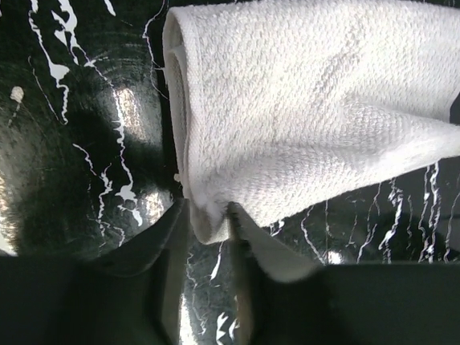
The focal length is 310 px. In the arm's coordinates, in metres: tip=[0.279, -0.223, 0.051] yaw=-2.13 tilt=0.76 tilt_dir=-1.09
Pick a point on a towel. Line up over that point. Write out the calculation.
Towel: pixel (306, 101)
Where the gripper would land: (205, 209)
Error right in the image ≈ 0.074 m
Error up in the image ≈ 0.051 m
Image right, in the arm's axes = (cos(yaw), sin(yaw)) = (cos(-2.13), sin(-2.13)) = (-0.531, -0.848)
Image up, in the arm's axes = (-sin(yaw), cos(yaw)) = (0.848, -0.531)
Move = error right · image right + error up · image up = 0.074 · (-0.531, -0.848) + 0.051 · (0.848, -0.531) = (0.004, -0.090) m
Target = tip + move = (0.279, -0.223) + (0.004, -0.090) = (0.283, -0.313) m
Length of the move = √(0.004² + (-0.090)²) = 0.090 m
Lined up already (within 0.02 m)? 0.090 ≥ 0.02, so no
